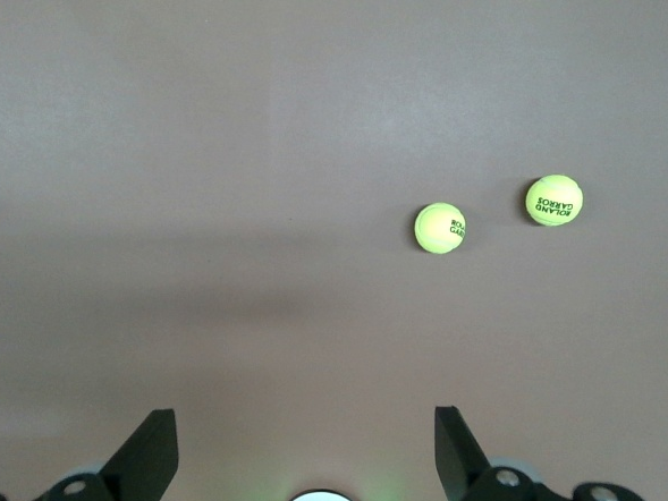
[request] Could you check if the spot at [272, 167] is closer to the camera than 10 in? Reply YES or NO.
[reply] NO
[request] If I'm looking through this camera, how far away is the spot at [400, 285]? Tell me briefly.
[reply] The range from the camera to the spot at [400, 285] is 25.6 in.
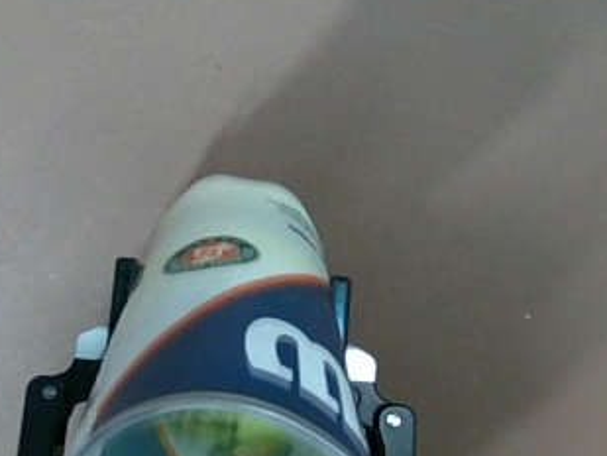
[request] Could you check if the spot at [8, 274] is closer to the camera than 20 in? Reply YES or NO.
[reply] YES
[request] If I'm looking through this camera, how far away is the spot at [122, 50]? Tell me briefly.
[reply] The range from the camera to the spot at [122, 50] is 12.5 in.
